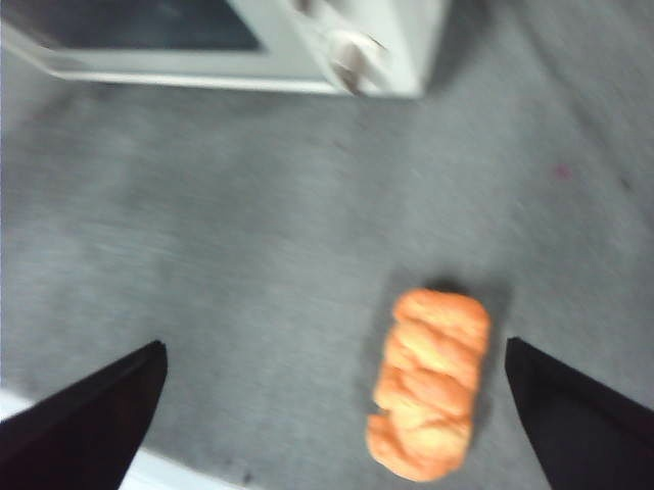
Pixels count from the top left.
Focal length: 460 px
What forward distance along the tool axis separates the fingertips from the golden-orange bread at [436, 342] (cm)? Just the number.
11.8
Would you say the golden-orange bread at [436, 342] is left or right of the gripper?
right
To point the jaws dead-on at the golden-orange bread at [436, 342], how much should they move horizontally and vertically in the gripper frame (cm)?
right 5.7 and down 7.4
